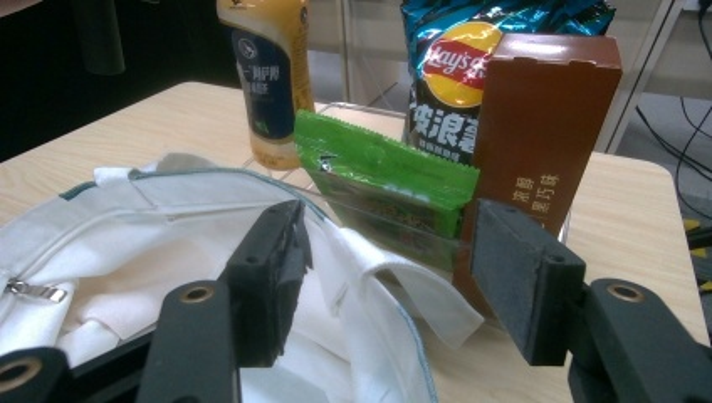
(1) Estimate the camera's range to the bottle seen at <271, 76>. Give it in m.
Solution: 0.246 meters
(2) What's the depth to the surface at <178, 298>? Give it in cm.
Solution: 6.5 centimeters
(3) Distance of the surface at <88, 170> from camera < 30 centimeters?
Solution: nope
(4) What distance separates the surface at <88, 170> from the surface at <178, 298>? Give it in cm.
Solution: 52.9 centimeters
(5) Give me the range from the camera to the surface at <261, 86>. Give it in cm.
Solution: 25.1 centimeters
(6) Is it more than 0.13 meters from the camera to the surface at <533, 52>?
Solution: yep
